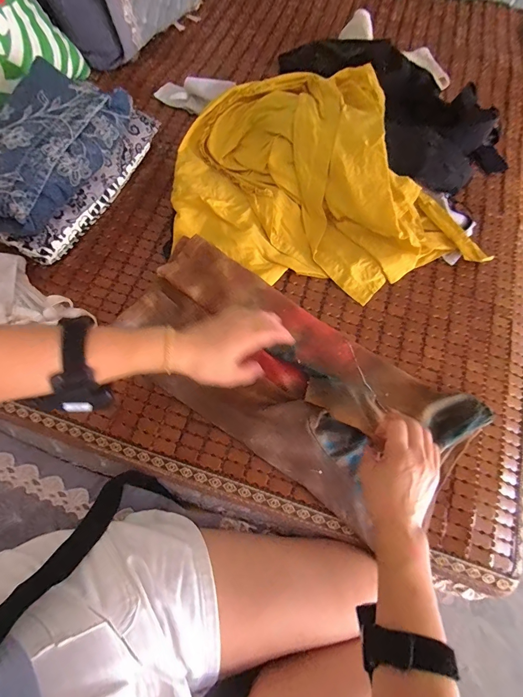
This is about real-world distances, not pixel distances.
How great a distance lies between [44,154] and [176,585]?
0.566m

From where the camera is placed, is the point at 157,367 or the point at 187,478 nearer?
the point at 157,367

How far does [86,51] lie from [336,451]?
0.901 m

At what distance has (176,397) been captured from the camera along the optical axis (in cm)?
47.3

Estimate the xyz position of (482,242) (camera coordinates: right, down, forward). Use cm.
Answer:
(38.8, -18.7, 59.2)

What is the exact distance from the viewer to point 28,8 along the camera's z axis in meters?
0.569

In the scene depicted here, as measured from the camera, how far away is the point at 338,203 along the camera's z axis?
55.3cm

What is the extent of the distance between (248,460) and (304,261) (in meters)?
0.321

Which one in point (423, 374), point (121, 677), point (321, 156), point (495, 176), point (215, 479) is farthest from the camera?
point (495, 176)

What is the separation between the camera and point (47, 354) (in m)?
0.294

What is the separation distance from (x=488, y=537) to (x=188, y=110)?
874 mm

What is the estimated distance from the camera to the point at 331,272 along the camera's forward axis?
544 mm

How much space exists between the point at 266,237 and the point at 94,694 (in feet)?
1.847

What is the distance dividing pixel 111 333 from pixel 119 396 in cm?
17.7

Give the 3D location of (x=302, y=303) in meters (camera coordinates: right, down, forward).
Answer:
(0.065, -0.071, 0.533)

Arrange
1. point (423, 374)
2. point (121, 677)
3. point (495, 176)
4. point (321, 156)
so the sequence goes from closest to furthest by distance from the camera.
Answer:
1. point (121, 677)
2. point (423, 374)
3. point (321, 156)
4. point (495, 176)

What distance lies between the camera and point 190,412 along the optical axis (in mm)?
466

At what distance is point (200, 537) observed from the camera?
408 mm

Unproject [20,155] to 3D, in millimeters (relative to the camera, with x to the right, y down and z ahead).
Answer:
(-323, -259, 452)

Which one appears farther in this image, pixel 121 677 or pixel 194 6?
pixel 194 6

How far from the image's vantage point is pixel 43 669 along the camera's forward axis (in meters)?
0.265

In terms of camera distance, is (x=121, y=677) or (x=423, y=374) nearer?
(x=121, y=677)

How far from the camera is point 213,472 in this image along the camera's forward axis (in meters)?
0.445
